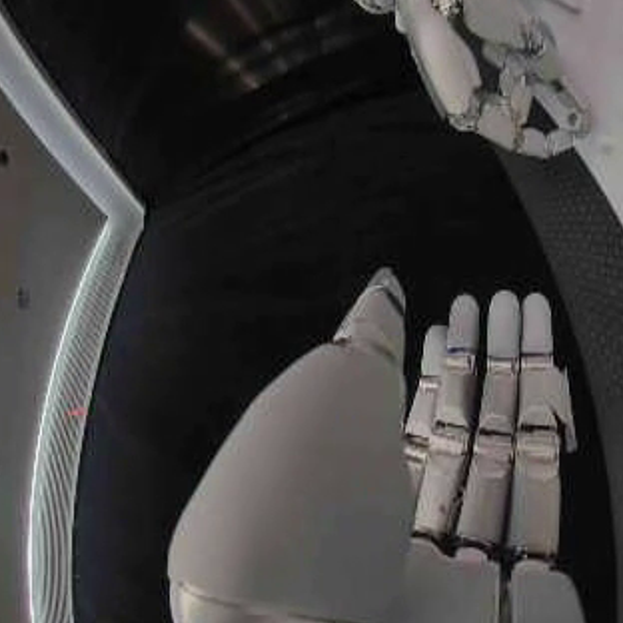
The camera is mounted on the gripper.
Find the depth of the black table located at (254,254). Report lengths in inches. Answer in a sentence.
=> The picture puts the black table located at (254,254) at a depth of 34.3 in.
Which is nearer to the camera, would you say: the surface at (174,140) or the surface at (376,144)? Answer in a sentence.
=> Weighing the surface at (174,140) against the surface at (376,144) for camera distance, the nearer is the surface at (376,144).
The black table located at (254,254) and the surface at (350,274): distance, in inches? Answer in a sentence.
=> The surface at (350,274) lies at a distance from the black table located at (254,254) of about 13.8 in.
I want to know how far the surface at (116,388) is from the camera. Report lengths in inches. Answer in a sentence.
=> The estimated depth of the surface at (116,388) from the camera is 41.8 in.
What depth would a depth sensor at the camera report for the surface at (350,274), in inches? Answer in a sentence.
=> The camera is separated from the surface at (350,274) by 26.1 in.
